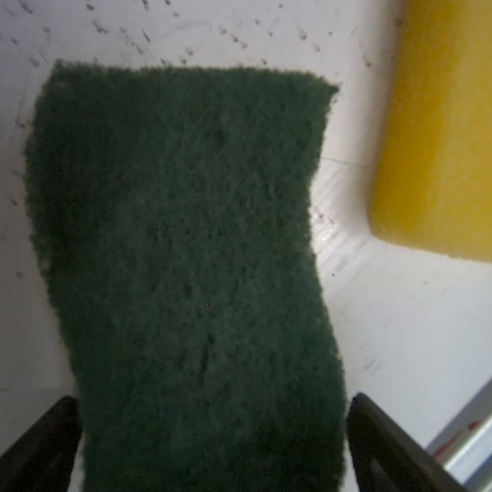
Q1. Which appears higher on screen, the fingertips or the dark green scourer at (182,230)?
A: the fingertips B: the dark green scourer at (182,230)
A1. B

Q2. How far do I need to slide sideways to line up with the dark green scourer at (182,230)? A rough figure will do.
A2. left 6 mm

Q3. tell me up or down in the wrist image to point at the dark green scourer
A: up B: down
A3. A

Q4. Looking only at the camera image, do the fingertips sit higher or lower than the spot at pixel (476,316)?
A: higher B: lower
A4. B

